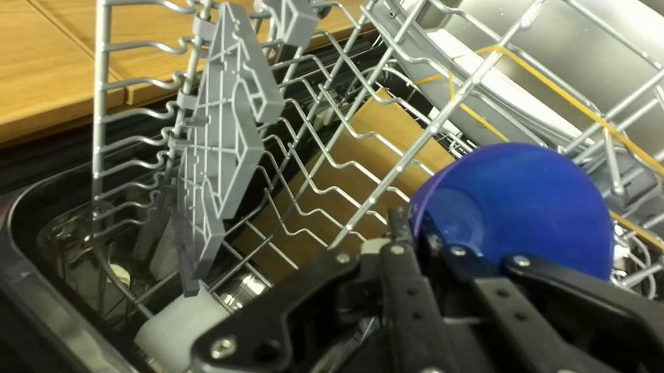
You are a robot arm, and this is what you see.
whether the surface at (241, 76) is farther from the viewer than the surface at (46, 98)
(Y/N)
N
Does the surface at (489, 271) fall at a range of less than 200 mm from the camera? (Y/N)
Y
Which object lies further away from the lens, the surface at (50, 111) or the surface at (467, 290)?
surface at (50, 111)
